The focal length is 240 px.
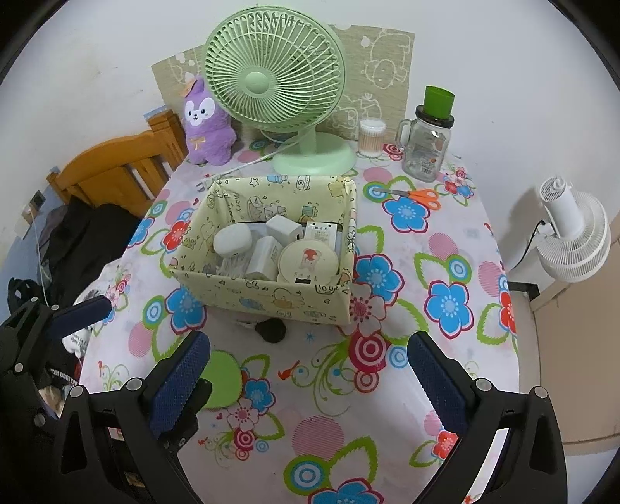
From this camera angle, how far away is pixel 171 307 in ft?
1.02

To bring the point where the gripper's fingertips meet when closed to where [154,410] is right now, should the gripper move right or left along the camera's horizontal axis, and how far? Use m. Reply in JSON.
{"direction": "left", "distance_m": 0.051}

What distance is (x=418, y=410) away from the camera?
0.713 ft

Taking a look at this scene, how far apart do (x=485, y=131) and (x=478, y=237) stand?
0.31 meters

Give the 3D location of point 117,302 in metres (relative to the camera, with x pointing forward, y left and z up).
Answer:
(0.323, 0.340, -0.067)

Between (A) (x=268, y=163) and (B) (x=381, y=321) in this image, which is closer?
(B) (x=381, y=321)

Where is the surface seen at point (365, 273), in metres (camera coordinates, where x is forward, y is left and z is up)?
(0.317, -0.078, -0.011)

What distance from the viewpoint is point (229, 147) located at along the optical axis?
473mm

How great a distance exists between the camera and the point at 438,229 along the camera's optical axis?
34.6cm

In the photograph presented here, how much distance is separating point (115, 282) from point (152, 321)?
0.467ft

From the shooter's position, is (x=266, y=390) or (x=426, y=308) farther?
(x=426, y=308)

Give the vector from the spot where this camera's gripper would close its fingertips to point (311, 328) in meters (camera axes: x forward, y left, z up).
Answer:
(0.154, -0.003, -0.041)

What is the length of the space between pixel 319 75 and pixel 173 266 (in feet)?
0.93

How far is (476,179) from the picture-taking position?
50.6cm

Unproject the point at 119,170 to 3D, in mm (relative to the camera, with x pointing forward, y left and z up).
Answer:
(592, 659, 334)

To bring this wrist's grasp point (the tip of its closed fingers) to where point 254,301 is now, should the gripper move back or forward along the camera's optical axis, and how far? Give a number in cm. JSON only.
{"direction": "forward", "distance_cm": 11.0}

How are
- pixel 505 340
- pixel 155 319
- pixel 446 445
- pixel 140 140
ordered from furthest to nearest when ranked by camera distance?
1. pixel 140 140
2. pixel 155 319
3. pixel 505 340
4. pixel 446 445

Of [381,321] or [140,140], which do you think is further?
[140,140]

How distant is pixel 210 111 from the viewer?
15.47 inches

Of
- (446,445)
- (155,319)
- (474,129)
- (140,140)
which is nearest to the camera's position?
(446,445)

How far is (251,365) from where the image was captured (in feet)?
0.87

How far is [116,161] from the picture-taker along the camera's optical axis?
0.55 metres

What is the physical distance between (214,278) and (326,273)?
127 mm

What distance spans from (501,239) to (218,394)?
95.8 cm

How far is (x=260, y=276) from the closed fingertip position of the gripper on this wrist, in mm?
159

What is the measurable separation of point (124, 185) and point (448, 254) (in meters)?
1.00

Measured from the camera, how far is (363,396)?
235 mm
